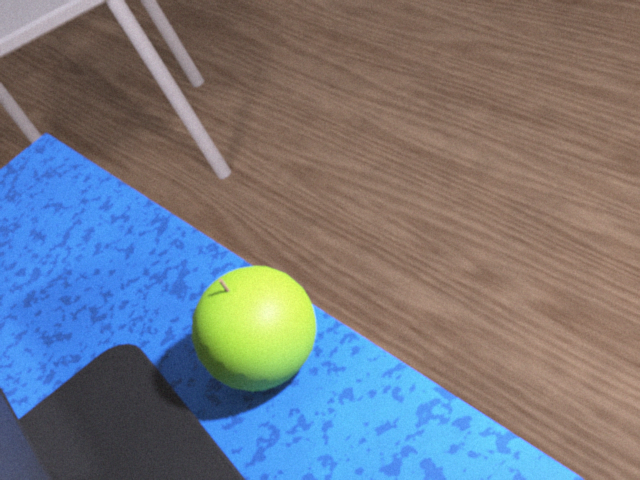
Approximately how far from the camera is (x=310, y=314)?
2.099ft

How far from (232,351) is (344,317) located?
1028 millimetres

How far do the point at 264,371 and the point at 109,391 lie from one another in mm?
141

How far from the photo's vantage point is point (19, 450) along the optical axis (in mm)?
548

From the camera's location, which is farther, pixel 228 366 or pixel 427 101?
pixel 427 101

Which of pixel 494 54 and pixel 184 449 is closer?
pixel 184 449

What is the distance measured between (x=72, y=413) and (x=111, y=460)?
0.205 feet

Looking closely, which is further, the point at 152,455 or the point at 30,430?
the point at 30,430

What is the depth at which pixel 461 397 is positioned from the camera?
4.718 feet

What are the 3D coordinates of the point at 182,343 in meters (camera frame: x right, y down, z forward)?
(-0.096, 0.072, 0.727)

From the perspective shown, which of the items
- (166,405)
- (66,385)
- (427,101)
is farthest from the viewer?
(427,101)

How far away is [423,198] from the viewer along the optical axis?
5.775 feet

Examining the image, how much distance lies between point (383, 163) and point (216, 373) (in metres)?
1.270

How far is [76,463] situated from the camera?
0.672m

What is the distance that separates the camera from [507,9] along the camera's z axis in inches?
80.71

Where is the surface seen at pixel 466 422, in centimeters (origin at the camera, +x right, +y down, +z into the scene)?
(8.2, 10.2, 58.3)

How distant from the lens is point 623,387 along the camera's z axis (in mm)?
1343

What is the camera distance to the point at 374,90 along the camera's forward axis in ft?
6.702

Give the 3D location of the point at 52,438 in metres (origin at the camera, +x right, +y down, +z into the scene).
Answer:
(-0.180, 0.133, 0.698)

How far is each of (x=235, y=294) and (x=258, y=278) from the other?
18mm

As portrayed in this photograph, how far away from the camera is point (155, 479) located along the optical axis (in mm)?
635

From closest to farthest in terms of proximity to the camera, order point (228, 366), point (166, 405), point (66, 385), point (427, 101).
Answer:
point (228, 366), point (166, 405), point (66, 385), point (427, 101)

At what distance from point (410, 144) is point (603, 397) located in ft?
2.239
